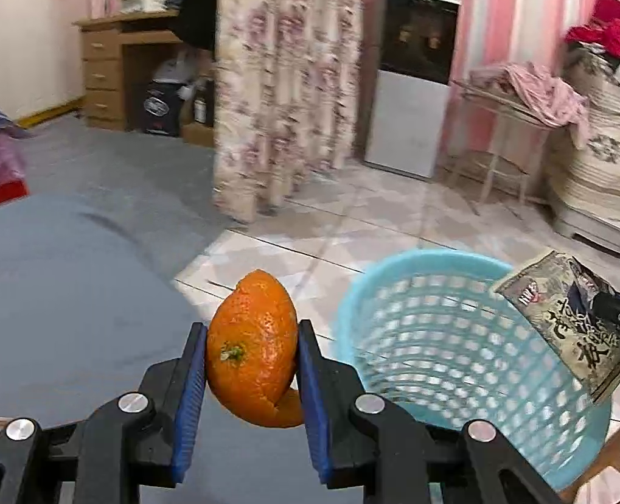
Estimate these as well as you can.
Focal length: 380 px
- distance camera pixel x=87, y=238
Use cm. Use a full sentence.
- Pixel x=87, y=238 has a depth from the camera of 30.8cm.
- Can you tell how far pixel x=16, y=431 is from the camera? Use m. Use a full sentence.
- Pixel x=16, y=431 has a depth from the camera of 0.050m.
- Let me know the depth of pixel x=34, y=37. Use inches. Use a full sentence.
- Pixel x=34, y=37 is at a depth of 70.7in.
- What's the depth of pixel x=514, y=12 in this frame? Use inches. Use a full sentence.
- Pixel x=514, y=12 lies at roughly 57.7in from the camera.
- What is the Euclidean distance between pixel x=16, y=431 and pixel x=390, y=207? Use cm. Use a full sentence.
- The distance of pixel x=16, y=431 from pixel x=390, y=207 is about 155.9cm.
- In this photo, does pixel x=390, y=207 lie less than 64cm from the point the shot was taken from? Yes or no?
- no
